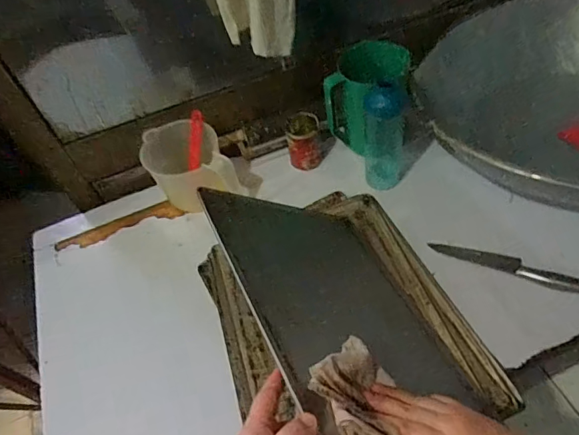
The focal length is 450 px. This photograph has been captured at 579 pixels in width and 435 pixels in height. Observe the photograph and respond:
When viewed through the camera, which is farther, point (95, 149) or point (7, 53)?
point (95, 149)

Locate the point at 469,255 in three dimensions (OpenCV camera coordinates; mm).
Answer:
(312, 67, 789)

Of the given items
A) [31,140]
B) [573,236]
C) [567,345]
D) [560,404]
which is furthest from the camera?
[560,404]

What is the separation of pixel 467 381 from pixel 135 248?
0.633 m

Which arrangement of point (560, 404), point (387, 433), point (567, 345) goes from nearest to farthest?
point (387, 433) → point (567, 345) → point (560, 404)

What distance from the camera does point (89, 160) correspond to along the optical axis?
3.090ft

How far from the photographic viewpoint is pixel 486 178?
2.929ft

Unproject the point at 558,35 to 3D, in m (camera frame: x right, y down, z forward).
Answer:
(0.580, -0.392, 0.979)

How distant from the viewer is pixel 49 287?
86.8 cm

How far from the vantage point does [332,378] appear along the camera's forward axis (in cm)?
45.5

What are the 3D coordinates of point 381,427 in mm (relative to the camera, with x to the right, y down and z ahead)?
(89, 203, 439)

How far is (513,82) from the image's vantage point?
101.0 centimetres

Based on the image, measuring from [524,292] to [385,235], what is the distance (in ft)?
0.796

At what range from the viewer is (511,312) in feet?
2.401

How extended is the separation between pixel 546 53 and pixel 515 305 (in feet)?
1.957

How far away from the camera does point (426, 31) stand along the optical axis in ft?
3.253

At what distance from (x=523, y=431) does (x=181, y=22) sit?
4.153 feet

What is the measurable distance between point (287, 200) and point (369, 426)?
0.562 m

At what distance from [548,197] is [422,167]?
0.233m

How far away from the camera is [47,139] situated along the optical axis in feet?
2.907

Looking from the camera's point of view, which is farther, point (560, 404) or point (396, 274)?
point (560, 404)

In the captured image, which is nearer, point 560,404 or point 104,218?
point 104,218

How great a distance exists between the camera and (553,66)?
999 millimetres
